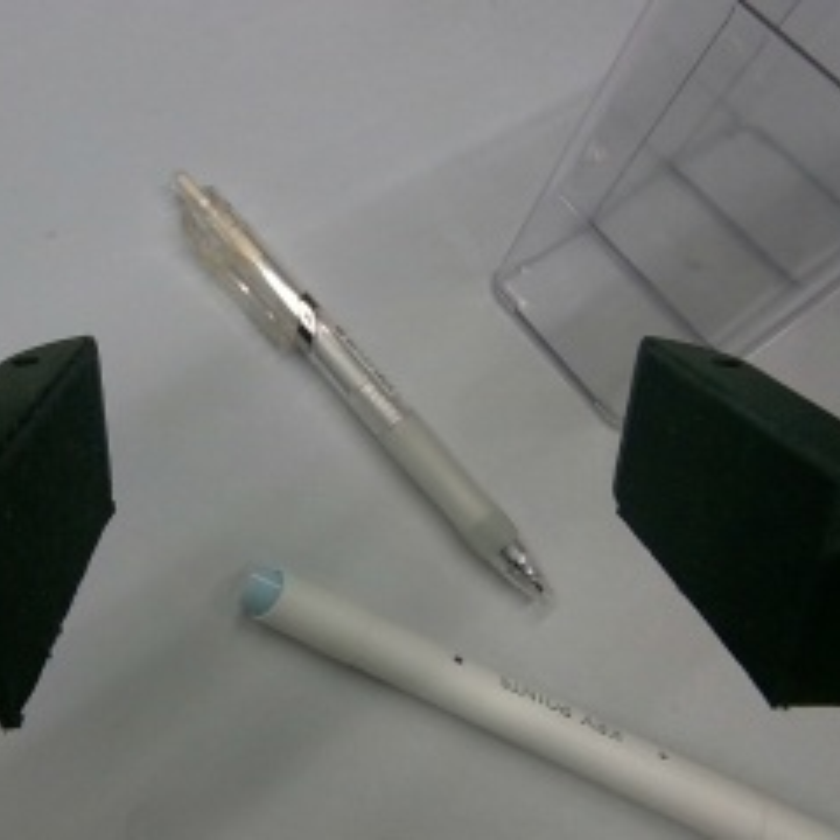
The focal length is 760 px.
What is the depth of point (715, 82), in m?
0.133
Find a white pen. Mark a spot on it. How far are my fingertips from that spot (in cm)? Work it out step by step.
Where the fingertips would meet: pixel (379, 433), depth ≈ 11.2 cm
White pen: pixel (281, 309), depth ≈ 20.5 cm
Forward = object depth − fingertip depth = 20.5 − 11.2 = 9.3 cm
Right of the fingertips ≈ -1.8 cm
Down from the fingertips ≈ -3.2 cm
Straight-line distance = √(forward² + right² + down²) = √(9.3² + (-1.8)² + (-3.2)²) = 10.0 cm
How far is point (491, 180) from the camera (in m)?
0.239
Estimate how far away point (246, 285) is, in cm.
21.0
